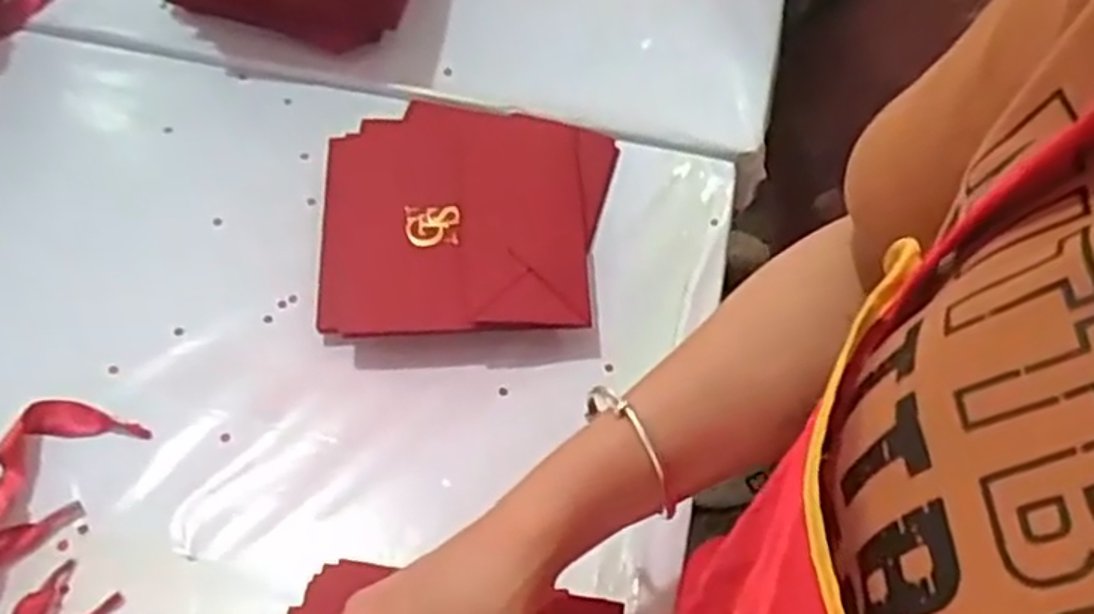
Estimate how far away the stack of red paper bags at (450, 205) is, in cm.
56.3
